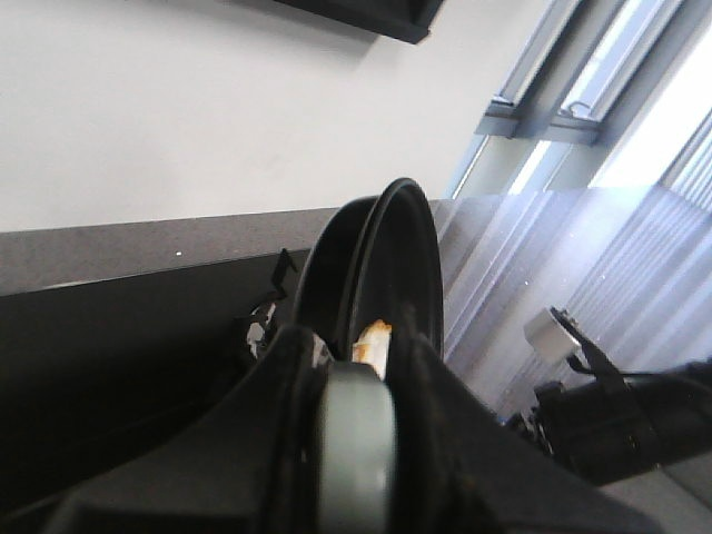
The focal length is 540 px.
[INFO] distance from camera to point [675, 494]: 652 millimeters
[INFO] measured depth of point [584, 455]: 348 millimeters
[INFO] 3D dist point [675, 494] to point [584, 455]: 418 millimeters
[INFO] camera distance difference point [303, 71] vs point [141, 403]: 246 millimeters
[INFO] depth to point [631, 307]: 1096 millimeters
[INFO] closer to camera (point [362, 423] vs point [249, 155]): point [362, 423]
